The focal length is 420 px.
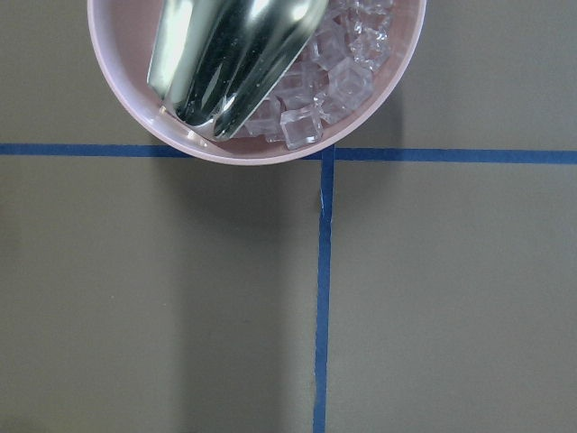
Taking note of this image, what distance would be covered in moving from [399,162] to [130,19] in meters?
0.22

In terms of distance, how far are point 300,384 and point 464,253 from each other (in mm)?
169

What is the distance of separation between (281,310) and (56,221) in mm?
209

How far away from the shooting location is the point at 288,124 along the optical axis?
28.6 cm

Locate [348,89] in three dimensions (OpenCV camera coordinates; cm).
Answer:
(4.0, -8.5, 28.1)

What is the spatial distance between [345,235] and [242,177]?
0.319 ft

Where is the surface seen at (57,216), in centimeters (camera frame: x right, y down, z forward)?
(-20.1, 0.1, 36.0)

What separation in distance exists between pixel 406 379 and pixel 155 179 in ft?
0.86

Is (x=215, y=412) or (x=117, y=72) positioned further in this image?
(x=215, y=412)

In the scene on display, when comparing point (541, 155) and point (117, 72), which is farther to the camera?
point (541, 155)

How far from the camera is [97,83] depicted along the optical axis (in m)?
0.35

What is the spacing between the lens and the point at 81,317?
0.36 m

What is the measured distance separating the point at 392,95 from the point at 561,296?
20.3 centimetres

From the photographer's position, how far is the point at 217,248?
346 millimetres

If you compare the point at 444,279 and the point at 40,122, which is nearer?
the point at 444,279

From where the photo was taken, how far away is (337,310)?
1.107 ft

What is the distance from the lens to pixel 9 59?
36.2 centimetres

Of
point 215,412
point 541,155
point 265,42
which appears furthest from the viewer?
point 215,412

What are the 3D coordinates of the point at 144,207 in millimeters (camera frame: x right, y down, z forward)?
(-122, -7, 352)

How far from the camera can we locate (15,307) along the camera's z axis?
0.36 metres

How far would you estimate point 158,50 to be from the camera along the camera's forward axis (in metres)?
0.27

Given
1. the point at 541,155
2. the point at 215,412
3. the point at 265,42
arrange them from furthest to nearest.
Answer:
the point at 215,412 > the point at 541,155 > the point at 265,42

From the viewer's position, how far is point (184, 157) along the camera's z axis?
0.35 meters
